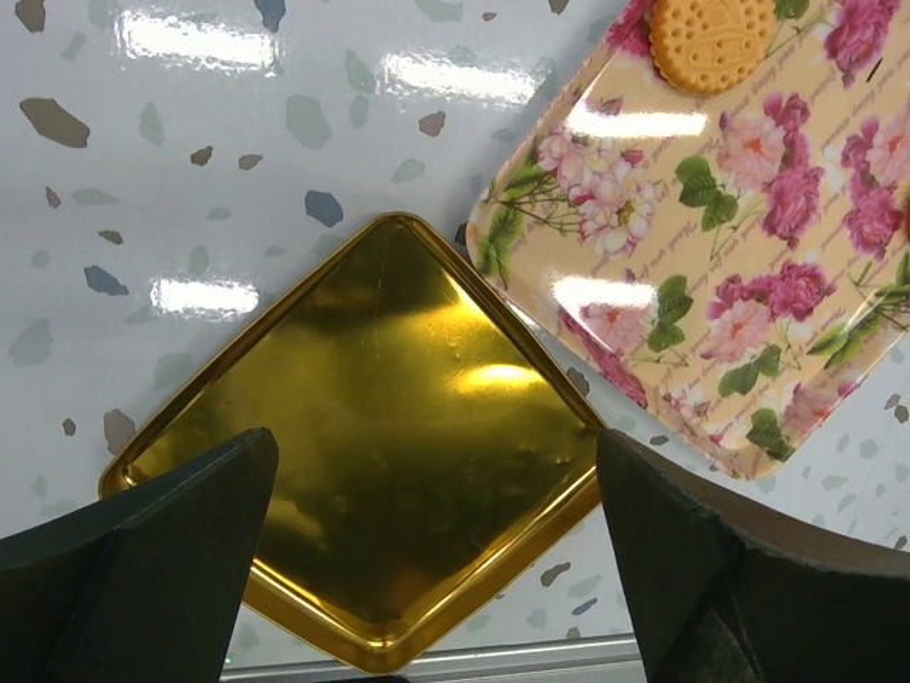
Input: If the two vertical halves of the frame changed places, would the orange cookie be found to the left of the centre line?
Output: yes
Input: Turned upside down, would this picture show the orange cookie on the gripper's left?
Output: yes
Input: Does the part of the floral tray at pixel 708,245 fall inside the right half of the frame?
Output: yes
